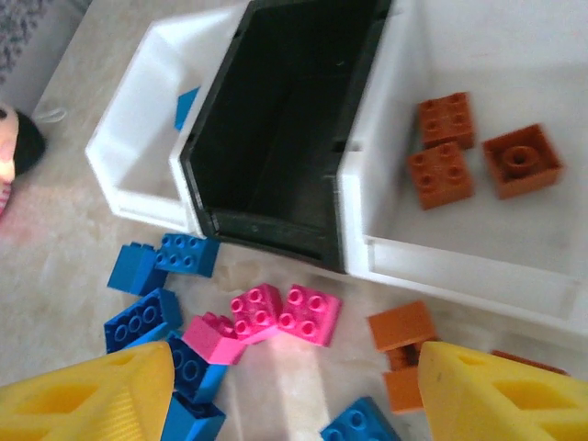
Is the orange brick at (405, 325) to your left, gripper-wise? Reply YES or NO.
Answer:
NO.
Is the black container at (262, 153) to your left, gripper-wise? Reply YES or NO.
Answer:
YES.
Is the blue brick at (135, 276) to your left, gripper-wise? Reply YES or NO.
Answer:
YES.
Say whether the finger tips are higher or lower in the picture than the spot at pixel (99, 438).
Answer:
The finger tips are higher in the picture.
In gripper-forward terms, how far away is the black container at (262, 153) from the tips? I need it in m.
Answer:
About 0.232 m along the axis.
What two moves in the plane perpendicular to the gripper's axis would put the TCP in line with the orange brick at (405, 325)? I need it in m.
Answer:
It's 0.058 m to the right and 0.057 m down in the gripper's frame.
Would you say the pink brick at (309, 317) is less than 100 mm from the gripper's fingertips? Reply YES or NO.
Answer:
NO.
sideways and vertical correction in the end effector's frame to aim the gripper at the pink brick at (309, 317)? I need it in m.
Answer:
The in-plane displacement from the gripper axis to the pink brick at (309, 317) amounts to 0.009 m to the right and 0.079 m down.
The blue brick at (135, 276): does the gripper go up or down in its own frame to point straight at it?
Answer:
In the gripper's own frame, the vertical direction toward the blue brick at (135, 276) is down.
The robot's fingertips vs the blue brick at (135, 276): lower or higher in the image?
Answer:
In the image, the robot's fingertips appear lower than the blue brick at (135, 276).
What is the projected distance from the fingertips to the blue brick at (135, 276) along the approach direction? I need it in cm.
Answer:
Close to 17.8 cm.
